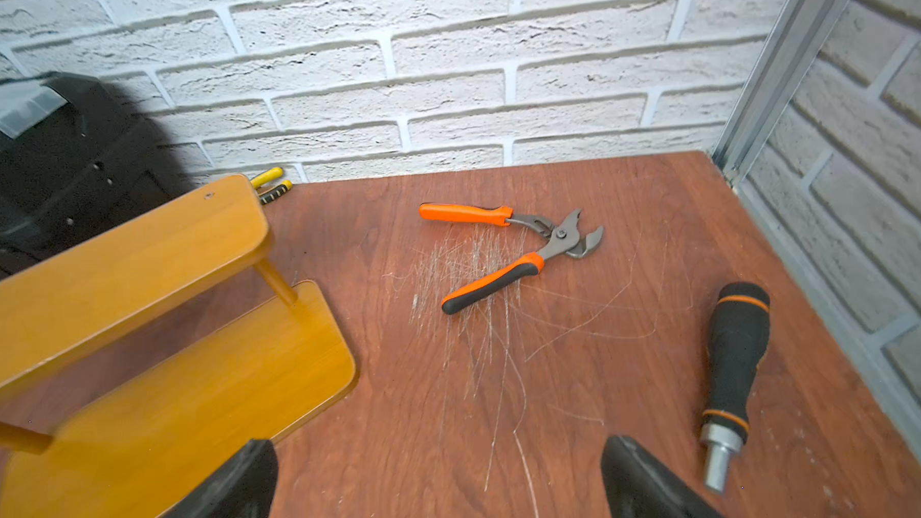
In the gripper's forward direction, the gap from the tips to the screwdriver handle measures 5.2 inches.
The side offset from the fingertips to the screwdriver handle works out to 8.4 inches right.
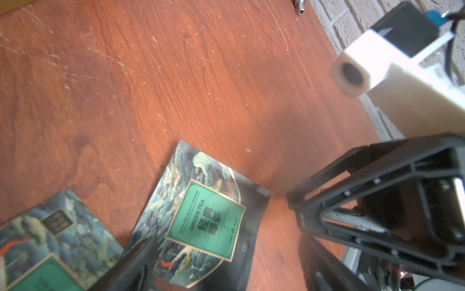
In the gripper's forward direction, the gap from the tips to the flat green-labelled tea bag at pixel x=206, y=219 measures 1.0 inches.
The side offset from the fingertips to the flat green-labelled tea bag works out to 0.7 inches left.
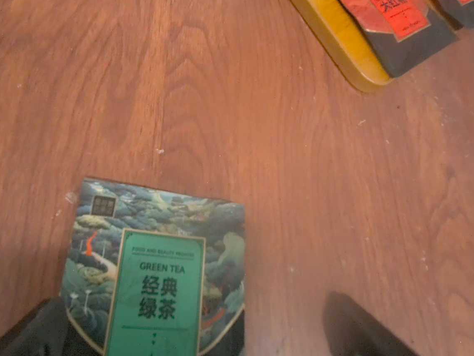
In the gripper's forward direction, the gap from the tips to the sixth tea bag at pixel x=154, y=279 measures 0.9 inches.
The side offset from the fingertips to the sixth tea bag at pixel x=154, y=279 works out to 0.7 inches left.
